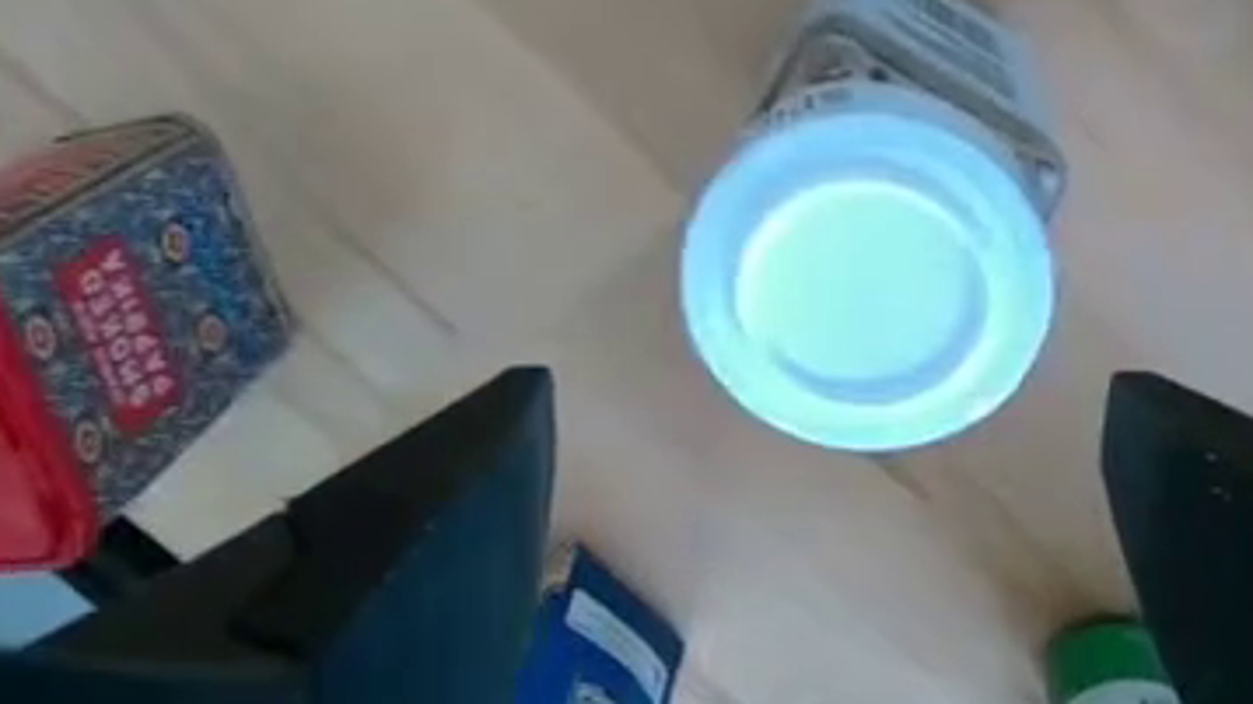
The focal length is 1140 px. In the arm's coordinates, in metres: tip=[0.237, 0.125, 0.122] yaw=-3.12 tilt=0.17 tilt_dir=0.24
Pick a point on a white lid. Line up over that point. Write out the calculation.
White lid: pixel (866, 239)
Where the gripper would land: (863, 291)
Offset right in the image: about 0.000 m
Offset up in the image: about 0.006 m
Image right, in the arm's axes = (cos(yaw), sin(yaw)) = (cos(-3.12), sin(-3.12)) = (-1.000, -0.022)
Image up, in the arm's axes = (-sin(yaw), cos(yaw)) = (0.022, -1.000)
Move = offset right * image right + offset up * image up = 0.000 * (-1.000, -0.022) + 0.006 * (0.022, -1.000) = (0.000, -0.006) m
Target = tip + move = (0.237, 0.125) + (0.000, -0.006) = (0.237, 0.119) m
Distance to move = sqrt(0.000^2 + (-0.006)^2) = 0.006 m
Lined up already (within 0.02 m)? 0.006 < 0.02, so yes
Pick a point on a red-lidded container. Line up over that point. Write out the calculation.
Red-lidded container: pixel (33, 327)
Where the gripper would land: (863, 291)
Offset right in the image: about -0.149 m
Offset up in the image: about -0.036 m
Image right, in the arm's axes = (cos(yaw), sin(yaw)) = (cos(-3.12), sin(-3.12)) = (-1.000, -0.022)
Image up, in the arm's axes = (-sin(yaw), cos(yaw)) = (0.022, -1.000)
Move = offset right * image right + offset up * image up = -0.149 * (-1.000, -0.022) + (-0.036) * (0.022, -1.000) = (0.148, 0.039) m
Target = tip + move = (0.237, 0.125) + (0.148, 0.039) = (0.385, 0.164) m
Distance to move = sqrt(0.148^2 + 0.039^2) = 0.153 m
Lined up already (within 0.02 m)? 0.153 >= 0.02, so no
